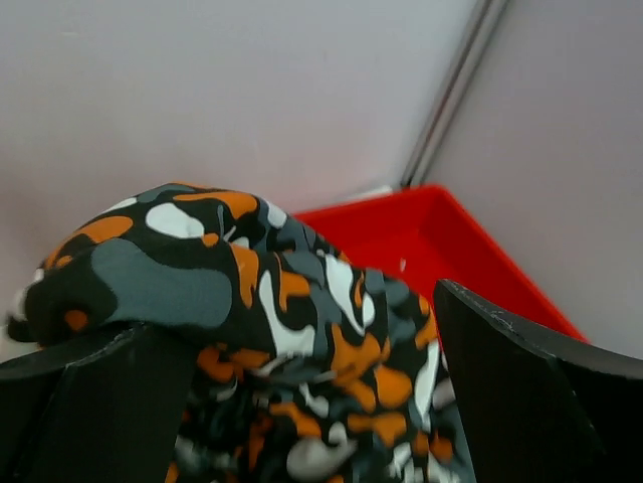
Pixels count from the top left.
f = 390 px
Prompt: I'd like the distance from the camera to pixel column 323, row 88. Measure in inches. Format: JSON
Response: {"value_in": 16.2}

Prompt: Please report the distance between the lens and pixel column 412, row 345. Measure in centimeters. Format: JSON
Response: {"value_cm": 27.6}

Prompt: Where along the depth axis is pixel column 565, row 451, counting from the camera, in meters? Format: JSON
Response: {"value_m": 0.070}

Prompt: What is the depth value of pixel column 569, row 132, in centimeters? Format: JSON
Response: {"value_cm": 45.7}

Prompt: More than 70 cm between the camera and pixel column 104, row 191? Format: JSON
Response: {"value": false}

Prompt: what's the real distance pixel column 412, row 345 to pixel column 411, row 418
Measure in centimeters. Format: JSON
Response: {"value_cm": 4.9}

